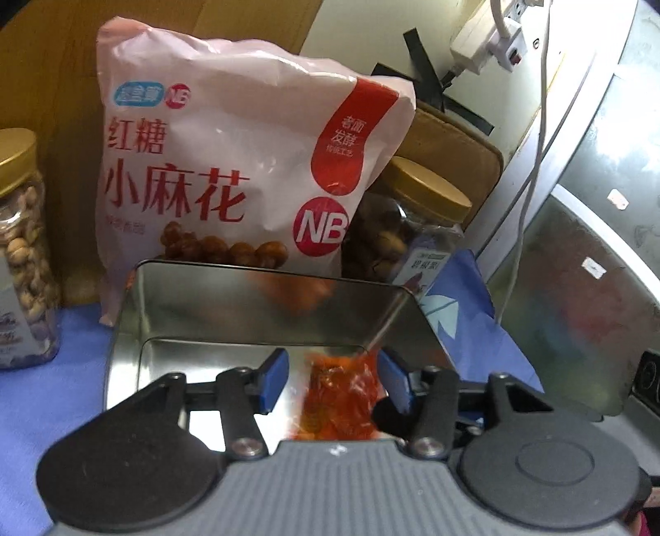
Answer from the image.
Can you tell how far point (242, 397) is from the camera, in cm? Roughly is fine. Return JSON.
=> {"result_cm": 8}
Can you measure point (569, 148) to point (242, 397), in cm? Roughly is fine. Return JSON.
=> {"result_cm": 54}
depth from camera for point (589, 281)
Report lengths in cm. Roughly is fine. Return JSON.
=> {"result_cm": 36}
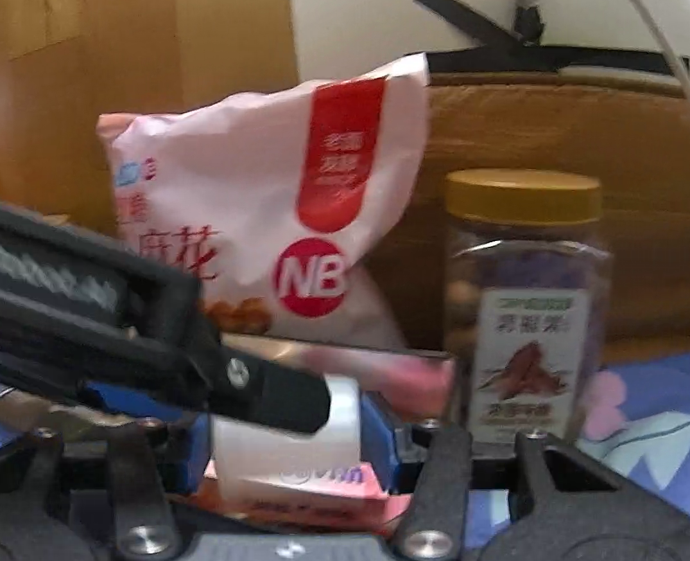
Can you tell how far point (481, 80) is from the camera, in cm? Roughly is fine. Return JSON.
=> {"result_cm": 28}
Can you measure point (269, 26) to point (172, 63), in cm? Roughly is fine. Return JSON.
=> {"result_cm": 8}
depth from camera for point (366, 176)
Report lengths in cm. Roughly is fine. Return JSON.
=> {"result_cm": 26}
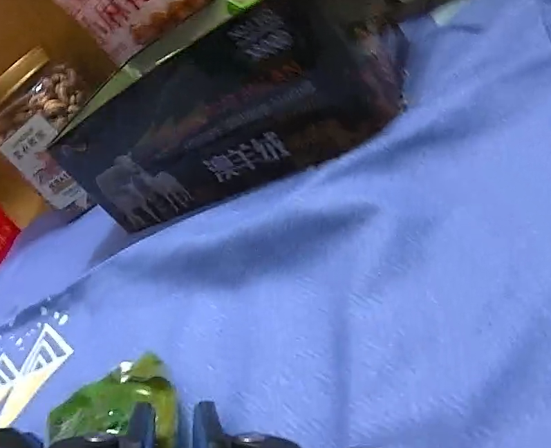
Can you tell how far point (448, 329) is from the camera, in cm? Roughly is fine. Return JSON.
=> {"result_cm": 13}
Can you measure point (448, 329) to point (417, 339), in cm? Roughly is fine. Return JSON.
=> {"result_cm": 1}
depth from camera for point (182, 39)
Report lengths in cm. Roughly is fine. Return JSON.
=> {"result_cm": 35}
